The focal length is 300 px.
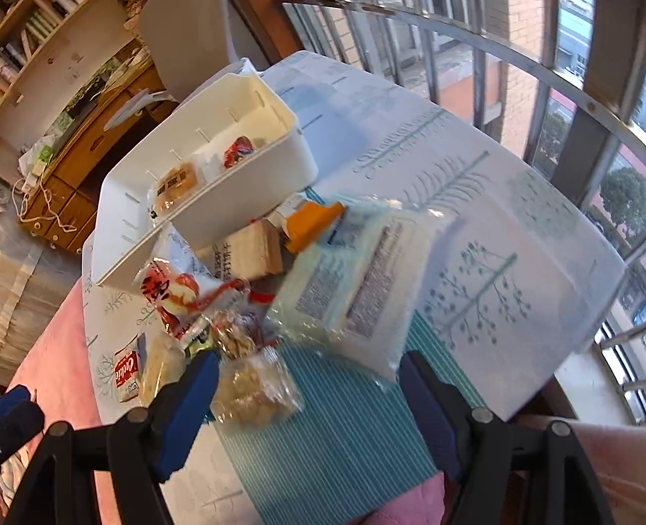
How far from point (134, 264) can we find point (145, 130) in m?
1.254

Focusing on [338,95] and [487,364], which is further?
[338,95]

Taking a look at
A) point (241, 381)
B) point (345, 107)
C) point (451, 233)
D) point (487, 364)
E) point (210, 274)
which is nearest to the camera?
point (487, 364)

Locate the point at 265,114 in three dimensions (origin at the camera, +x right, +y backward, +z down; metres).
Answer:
(-0.090, -0.435, -0.240)

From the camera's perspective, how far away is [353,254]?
0.832 feet

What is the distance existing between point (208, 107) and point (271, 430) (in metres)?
0.480

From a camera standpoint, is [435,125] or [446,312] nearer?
[446,312]

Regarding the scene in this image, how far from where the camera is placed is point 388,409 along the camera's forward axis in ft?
0.707

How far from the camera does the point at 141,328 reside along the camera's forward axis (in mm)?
345

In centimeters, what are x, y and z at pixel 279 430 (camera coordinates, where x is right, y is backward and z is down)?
(-3.8, -23.6, 15.0)

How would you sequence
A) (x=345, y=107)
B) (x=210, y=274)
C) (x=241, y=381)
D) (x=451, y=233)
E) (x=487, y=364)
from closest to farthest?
(x=487, y=364)
(x=241, y=381)
(x=451, y=233)
(x=210, y=274)
(x=345, y=107)

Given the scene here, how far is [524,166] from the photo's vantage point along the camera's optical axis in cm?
25.7

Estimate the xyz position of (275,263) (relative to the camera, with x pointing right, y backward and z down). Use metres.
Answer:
(-0.045, -0.284, 0.001)

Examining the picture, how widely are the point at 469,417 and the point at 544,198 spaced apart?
0.879 feet

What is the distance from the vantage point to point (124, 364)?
0.330m

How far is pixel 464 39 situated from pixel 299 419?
0.517 m

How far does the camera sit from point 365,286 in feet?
0.776

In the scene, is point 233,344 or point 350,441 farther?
point 233,344

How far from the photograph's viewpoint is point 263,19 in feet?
2.373

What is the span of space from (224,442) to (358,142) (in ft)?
1.200

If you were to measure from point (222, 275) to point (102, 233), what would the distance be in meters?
0.246

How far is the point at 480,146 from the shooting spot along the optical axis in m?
0.284

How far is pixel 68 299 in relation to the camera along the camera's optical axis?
26.78 inches
